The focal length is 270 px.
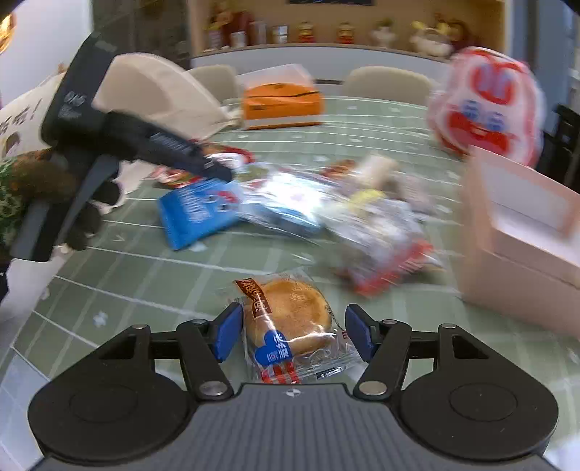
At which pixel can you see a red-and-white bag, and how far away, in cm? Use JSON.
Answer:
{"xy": [486, 101], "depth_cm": 30.5}

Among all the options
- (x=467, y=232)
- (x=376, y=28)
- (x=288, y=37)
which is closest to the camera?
(x=467, y=232)

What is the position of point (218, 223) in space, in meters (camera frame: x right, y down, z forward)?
(-0.070, -0.021, 0.245)

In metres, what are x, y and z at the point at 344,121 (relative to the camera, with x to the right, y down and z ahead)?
(0.107, -0.257, 0.512)

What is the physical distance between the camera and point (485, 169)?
26.7 centimetres

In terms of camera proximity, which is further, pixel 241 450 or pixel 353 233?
pixel 353 233

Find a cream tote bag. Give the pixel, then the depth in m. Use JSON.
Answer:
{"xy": [156, 94], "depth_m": 0.446}

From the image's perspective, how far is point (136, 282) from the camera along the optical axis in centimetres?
20.1

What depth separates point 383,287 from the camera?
0.191 metres

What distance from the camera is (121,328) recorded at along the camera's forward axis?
0.166 m

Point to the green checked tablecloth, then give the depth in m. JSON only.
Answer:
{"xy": [145, 268], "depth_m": 0.213}

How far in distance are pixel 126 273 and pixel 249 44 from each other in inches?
59.90

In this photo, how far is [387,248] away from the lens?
187 millimetres

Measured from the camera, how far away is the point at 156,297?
0.190 m

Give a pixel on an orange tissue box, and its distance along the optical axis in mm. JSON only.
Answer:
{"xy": [283, 105], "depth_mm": 453}

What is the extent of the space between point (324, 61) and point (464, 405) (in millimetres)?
1392

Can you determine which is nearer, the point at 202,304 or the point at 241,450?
the point at 241,450

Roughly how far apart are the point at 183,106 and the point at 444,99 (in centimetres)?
50.3

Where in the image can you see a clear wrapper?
(290, 319)

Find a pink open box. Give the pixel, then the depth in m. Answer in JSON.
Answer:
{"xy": [526, 246], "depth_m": 0.132}

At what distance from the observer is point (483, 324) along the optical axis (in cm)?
15.9

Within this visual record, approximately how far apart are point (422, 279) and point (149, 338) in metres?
0.194

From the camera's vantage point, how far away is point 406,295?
7.36 inches
